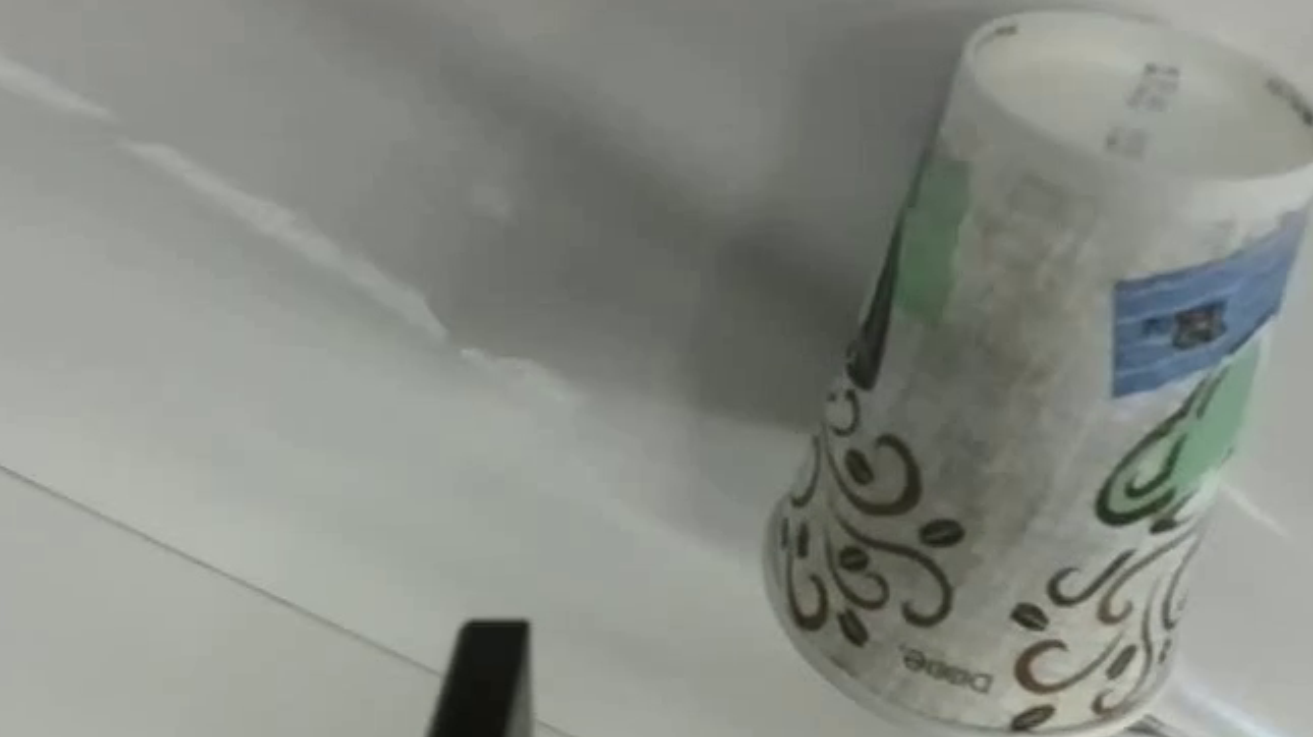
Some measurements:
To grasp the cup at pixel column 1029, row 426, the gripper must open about 65 millimeters.
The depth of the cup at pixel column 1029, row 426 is 243 millimeters.
